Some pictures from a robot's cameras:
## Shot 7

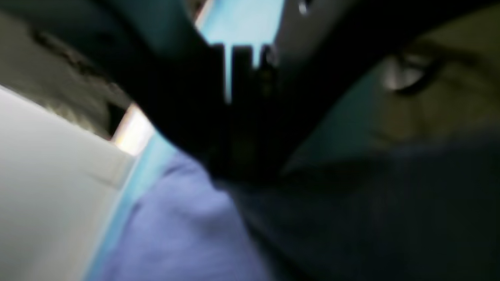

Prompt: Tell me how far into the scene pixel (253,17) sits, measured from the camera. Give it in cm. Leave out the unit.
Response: 53.3

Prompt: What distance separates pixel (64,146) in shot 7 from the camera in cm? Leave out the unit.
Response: 89.5

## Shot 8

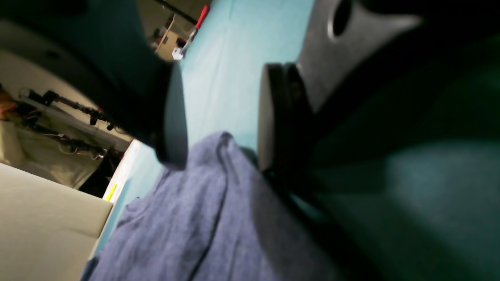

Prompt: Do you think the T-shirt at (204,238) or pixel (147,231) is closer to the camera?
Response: T-shirt at (204,238)

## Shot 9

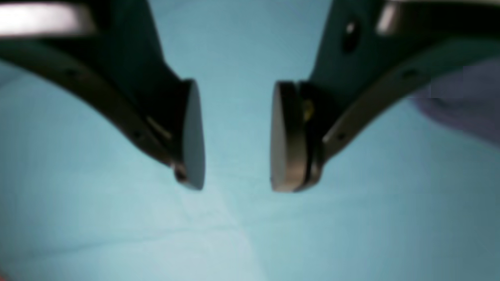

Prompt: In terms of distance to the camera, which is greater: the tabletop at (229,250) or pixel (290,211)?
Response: tabletop at (229,250)

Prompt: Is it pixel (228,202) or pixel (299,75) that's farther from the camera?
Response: pixel (228,202)

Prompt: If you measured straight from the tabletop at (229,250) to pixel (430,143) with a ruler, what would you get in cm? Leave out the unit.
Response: 24.9

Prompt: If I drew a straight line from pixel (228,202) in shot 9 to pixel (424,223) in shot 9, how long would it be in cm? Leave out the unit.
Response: 19.7

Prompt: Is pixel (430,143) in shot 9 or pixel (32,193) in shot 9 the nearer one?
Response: pixel (430,143) in shot 9

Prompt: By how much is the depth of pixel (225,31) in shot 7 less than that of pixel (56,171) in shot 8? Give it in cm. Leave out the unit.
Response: 102.4

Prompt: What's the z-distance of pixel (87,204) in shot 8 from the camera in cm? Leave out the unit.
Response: 72.9

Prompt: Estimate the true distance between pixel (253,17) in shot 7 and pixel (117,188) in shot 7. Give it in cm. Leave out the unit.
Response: 61.3

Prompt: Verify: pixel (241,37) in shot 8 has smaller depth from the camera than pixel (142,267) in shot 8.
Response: Nope

